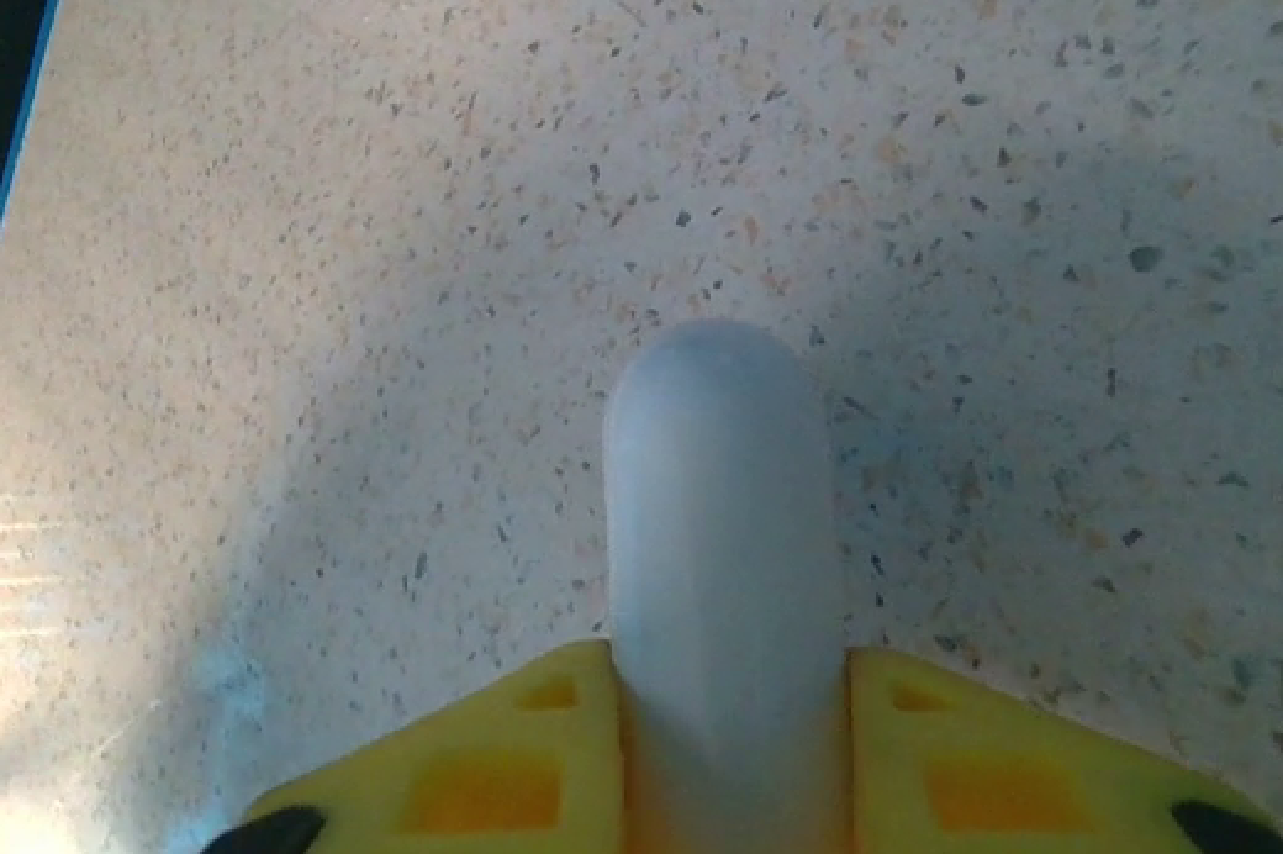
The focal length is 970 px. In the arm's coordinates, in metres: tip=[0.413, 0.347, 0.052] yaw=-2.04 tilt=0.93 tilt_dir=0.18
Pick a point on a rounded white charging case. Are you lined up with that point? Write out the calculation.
Rounded white charging case: pixel (721, 485)
Going straight down, the gripper lands at: (743, 704)
Error right in the picture ≈ 0.008 m (measured in the arm's xy plane; from this camera angle, the point appears left of the landing spot)
Error up in the picture ≈ 0.020 m
Picture right, in the arm's axes = (cos(yaw), sin(yaw)) = (cos(-2.04), sin(-2.04)) = (-0.452, -0.892)
Picture up, in the arm's axes = (-sin(yaw), cos(yaw)) = (0.892, -0.452)
Move = error right × picture right + error up × picture up = 0.008 × (-0.452, -0.892) + 0.020 × (0.892, -0.452) = (0.014, -0.016) m
Goal = tip + move = (0.413, 0.347) + (0.014, -0.016) = (0.427, 0.331) m
Distance to move = √(0.014² + (-0.016)²) = 0.021 m
Lined up (within 0.02 m)? 0.021 ≥ 0.02, so no
